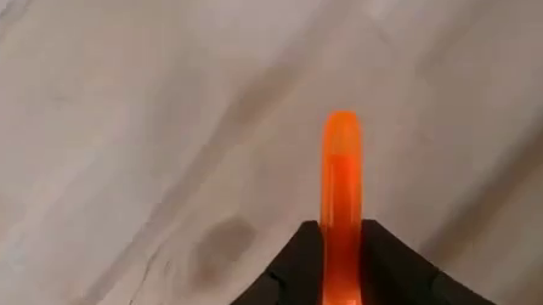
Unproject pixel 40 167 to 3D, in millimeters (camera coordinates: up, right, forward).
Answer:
(-5, -83, 147)

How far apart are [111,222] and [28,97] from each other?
0.052 meters

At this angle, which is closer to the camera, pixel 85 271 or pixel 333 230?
pixel 333 230

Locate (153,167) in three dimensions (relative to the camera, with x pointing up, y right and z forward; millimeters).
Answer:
(-6, -43, 148)

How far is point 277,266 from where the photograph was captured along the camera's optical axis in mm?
77

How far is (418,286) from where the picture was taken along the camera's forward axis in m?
0.066

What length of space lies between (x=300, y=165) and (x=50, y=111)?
9.1cm

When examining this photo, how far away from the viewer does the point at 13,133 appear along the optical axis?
146 millimetres

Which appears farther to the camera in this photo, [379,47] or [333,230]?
[379,47]

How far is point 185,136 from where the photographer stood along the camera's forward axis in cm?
14.7

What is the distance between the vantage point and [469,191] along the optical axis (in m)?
0.150

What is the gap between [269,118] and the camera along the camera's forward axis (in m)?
0.147

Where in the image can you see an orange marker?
[341, 204]

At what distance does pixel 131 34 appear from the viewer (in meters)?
0.143

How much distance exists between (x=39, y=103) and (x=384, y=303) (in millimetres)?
134

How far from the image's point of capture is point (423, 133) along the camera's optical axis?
5.82 inches

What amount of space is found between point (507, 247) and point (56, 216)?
0.578 feet
